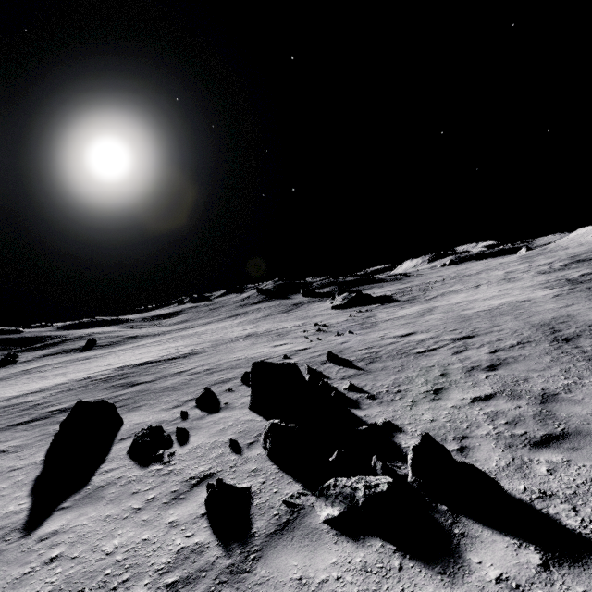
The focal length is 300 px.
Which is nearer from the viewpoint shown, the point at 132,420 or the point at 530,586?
the point at 530,586

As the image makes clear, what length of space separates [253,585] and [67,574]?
250 centimetres

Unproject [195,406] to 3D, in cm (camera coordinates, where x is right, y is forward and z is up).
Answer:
(-336, 992, -371)

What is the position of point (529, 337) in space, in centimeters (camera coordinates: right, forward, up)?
(853, 1080, -150)

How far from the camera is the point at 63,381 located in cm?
2038

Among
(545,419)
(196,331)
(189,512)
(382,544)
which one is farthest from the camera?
(196,331)

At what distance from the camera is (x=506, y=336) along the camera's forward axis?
11492mm

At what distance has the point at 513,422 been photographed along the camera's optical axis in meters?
5.52

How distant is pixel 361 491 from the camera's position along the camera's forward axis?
3.94m

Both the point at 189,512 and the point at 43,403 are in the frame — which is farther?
the point at 43,403

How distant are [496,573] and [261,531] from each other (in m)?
2.63

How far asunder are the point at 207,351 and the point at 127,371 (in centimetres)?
536

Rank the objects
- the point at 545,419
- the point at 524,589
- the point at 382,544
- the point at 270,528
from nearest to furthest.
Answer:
the point at 524,589, the point at 382,544, the point at 270,528, the point at 545,419

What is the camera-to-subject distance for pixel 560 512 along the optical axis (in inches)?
134

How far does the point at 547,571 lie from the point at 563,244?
278ft

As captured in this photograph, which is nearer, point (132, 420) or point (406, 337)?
point (132, 420)

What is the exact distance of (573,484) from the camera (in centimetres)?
379

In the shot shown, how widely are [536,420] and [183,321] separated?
7538 centimetres

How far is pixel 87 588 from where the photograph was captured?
3391mm

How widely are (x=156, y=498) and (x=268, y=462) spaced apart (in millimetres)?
1960

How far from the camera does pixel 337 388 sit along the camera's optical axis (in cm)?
927

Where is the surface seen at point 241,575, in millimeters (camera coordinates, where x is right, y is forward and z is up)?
(-598, 3271, -3093)

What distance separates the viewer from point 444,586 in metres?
2.79
